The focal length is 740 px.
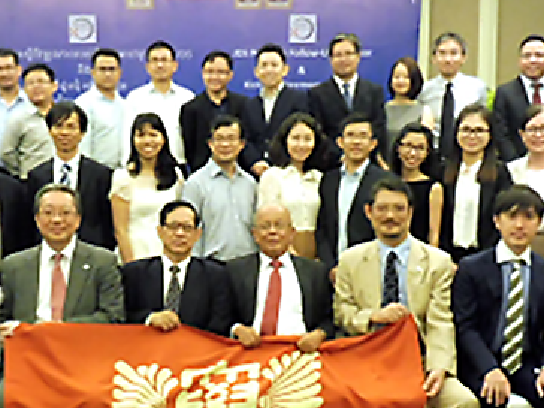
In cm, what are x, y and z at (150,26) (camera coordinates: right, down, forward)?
(-111, -161, 682)

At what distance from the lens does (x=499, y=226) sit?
3139 mm

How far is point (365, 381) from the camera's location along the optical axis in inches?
112

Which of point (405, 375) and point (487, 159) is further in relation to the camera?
point (487, 159)

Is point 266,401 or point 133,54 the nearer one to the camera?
point 266,401

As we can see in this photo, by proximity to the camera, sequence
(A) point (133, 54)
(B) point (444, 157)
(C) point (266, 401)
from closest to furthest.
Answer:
(C) point (266, 401) < (B) point (444, 157) < (A) point (133, 54)

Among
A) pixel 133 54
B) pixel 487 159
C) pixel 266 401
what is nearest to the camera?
pixel 266 401

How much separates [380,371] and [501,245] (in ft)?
2.44

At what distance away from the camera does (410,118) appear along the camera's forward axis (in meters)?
4.63

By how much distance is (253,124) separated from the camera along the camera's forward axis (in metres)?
4.51

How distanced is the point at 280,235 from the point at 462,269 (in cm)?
78

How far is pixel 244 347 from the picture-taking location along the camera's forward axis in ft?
9.58

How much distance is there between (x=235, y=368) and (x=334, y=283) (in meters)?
0.82

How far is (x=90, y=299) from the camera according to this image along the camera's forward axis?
3075 mm

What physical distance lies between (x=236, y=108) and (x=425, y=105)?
1229mm

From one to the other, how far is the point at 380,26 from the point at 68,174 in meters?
3.92

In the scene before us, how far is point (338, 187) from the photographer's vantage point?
12.3 ft

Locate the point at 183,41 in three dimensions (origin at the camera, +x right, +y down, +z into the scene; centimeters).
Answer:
(-81, -148, 685)

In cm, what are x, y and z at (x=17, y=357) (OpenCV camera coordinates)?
(-98, 59, 277)

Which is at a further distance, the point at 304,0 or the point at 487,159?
the point at 304,0

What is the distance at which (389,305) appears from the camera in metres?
3.07

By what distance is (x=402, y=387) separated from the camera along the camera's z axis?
9.34 ft

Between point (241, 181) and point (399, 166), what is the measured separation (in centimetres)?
82
